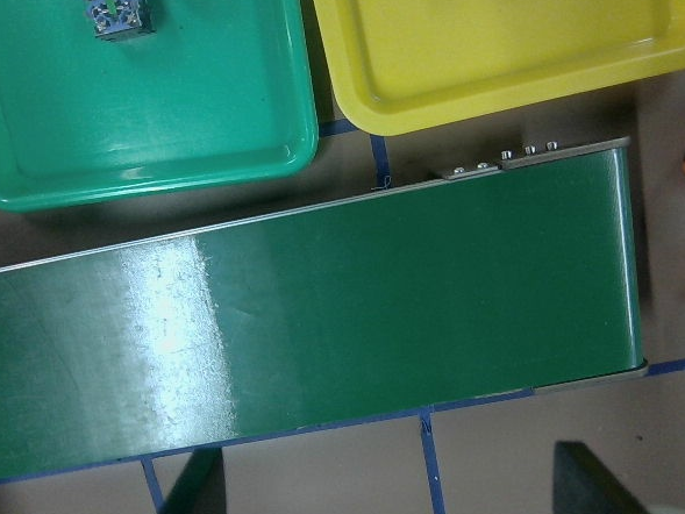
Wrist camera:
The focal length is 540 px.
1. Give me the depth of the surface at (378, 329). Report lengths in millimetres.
359mm
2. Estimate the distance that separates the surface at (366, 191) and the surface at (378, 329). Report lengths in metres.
0.109m
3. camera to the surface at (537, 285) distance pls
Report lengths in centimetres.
34.9cm
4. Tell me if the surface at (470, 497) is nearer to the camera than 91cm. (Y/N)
Y
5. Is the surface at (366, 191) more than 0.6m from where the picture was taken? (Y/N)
N
